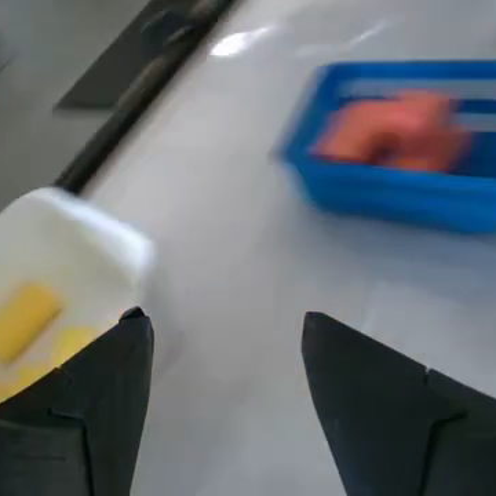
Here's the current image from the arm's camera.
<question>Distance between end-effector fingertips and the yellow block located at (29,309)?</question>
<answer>25.6 cm</answer>
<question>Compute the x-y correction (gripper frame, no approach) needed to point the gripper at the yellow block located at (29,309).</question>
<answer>12.9 cm to the left and 9.7 cm down</answer>
